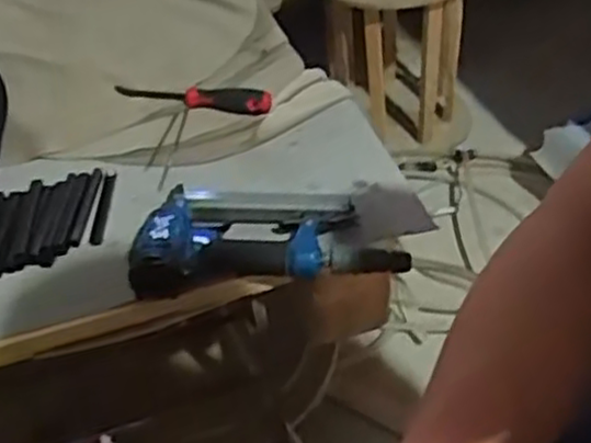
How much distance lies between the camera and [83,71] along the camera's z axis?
1062 millimetres

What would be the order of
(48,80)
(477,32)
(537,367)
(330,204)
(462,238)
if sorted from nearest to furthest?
(537,367) < (330,204) < (48,80) < (462,238) < (477,32)

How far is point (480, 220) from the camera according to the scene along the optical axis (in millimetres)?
1416

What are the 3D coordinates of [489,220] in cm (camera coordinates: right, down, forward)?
(34.8, -0.1, 142.3)

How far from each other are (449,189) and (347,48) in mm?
324

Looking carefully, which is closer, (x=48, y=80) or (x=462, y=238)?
(x=48, y=80)

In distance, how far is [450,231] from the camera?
141.0 cm

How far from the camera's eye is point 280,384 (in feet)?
3.370

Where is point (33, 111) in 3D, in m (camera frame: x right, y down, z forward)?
(-0.346, -0.145, 1.053)

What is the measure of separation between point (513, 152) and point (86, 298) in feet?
3.393

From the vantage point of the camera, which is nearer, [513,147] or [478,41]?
[513,147]

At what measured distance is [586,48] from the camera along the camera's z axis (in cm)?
193.1

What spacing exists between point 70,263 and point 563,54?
1.507 m

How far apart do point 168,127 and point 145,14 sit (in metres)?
0.252

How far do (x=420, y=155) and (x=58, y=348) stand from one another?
3.071 feet

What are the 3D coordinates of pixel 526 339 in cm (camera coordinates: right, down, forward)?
(12.6, 6.4, 43.1)

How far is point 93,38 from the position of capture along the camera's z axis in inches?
41.53

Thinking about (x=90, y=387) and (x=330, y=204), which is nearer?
(x=330, y=204)

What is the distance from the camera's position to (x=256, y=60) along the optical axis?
97.7 centimetres

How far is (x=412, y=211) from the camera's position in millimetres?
800

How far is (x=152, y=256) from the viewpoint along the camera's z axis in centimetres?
71.0

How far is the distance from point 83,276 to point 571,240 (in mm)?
477

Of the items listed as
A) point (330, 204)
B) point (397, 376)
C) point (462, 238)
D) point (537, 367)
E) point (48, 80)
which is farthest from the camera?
point (462, 238)
